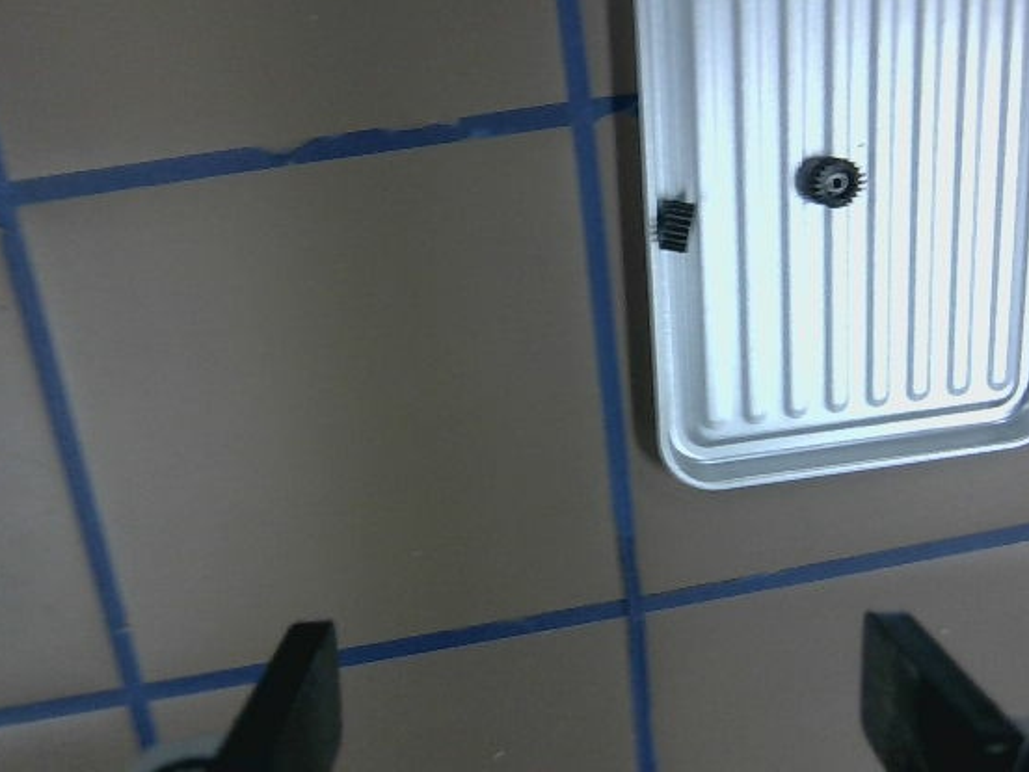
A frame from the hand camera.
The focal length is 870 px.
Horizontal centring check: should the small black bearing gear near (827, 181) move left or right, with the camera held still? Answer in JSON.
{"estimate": "left"}
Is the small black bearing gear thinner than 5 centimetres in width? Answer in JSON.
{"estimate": true}
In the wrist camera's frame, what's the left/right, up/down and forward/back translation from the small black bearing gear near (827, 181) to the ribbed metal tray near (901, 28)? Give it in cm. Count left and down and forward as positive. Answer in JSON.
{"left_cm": -3.1, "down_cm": -6.5, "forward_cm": -0.4}
